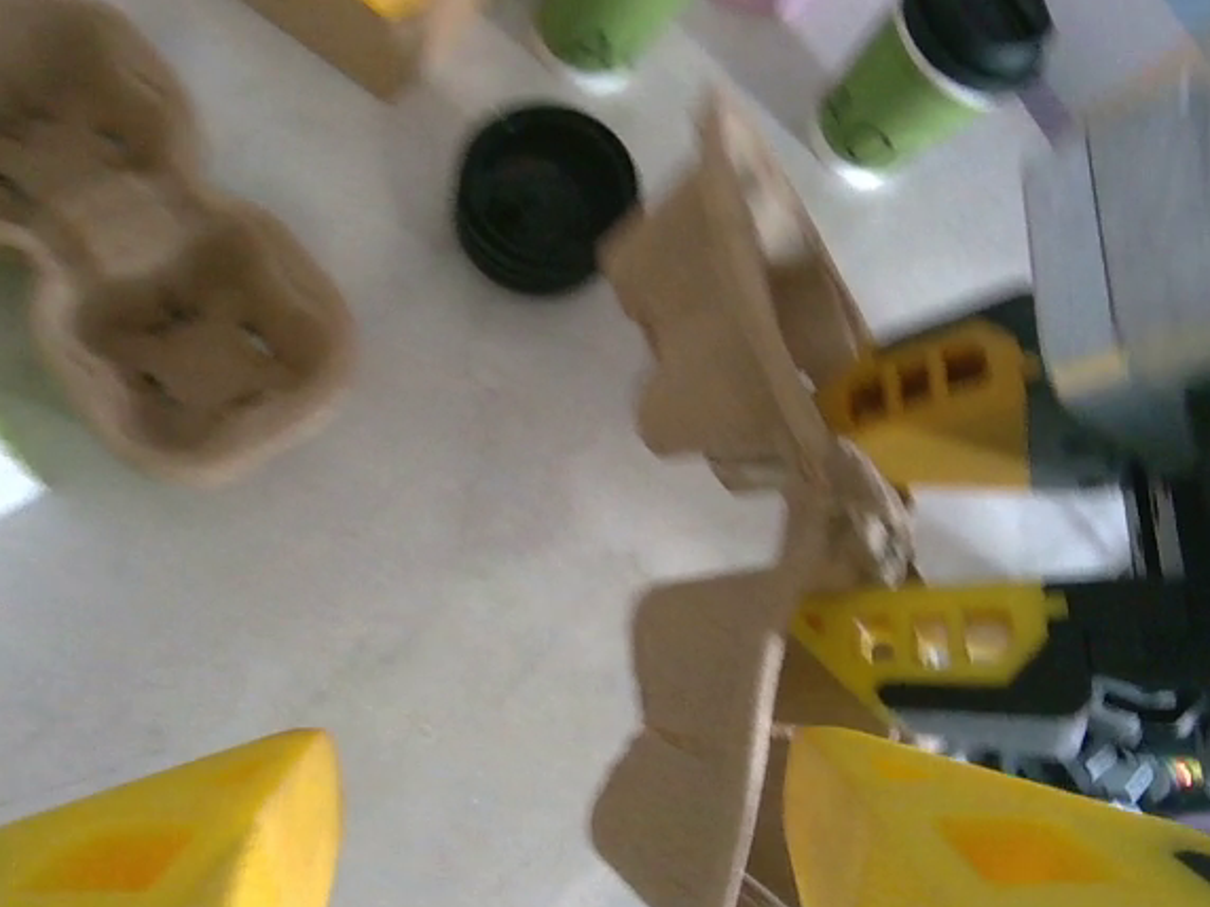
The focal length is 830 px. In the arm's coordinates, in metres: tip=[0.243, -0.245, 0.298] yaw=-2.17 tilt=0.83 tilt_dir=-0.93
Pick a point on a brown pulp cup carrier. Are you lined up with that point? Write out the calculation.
Brown pulp cup carrier: at (189, 324)
Going straight down, the gripper lands at: (333, 747)
Offset right in the image ≈ -0.075 m
Offset up in the image ≈ 0.173 m
Image right, in the arm's axes = (cos(yaw), sin(yaw)) = (cos(-2.17), sin(-2.17)) = (-0.564, -0.826)
Image up, in the arm's axes = (-sin(yaw), cos(yaw)) = (0.826, -0.564)
Move = offset right × image right + offset up × image up = -0.075 × (-0.564, -0.826) + 0.173 × (0.826, -0.564) = (0.185, -0.036) m
Target = tip + move = (0.243, -0.245) + (0.185, -0.036) = (0.428, -0.281) m
Length of the move = √(0.185² + (-0.036)²) = 0.188 m
Lined up (within 0.02 m)? 0.188 ≥ 0.02, so no
